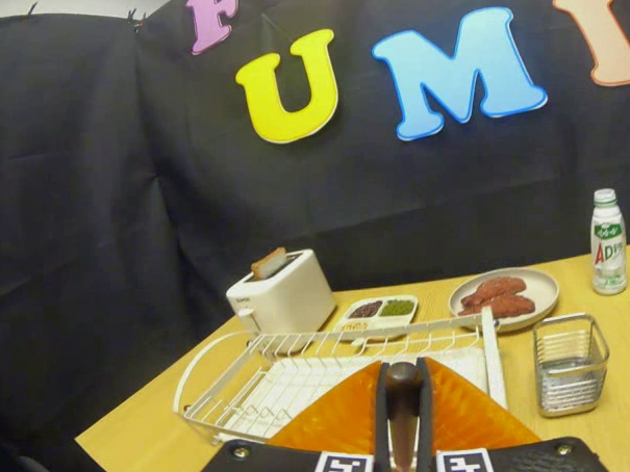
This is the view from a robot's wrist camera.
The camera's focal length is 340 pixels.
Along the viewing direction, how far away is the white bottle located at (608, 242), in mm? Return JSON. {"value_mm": 366}
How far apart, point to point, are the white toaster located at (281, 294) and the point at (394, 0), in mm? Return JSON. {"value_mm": 770}
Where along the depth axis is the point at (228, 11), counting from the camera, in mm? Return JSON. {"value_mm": 796}
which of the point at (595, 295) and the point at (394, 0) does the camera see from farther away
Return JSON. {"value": "point at (394, 0)"}
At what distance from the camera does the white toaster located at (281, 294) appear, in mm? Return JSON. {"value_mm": 605}
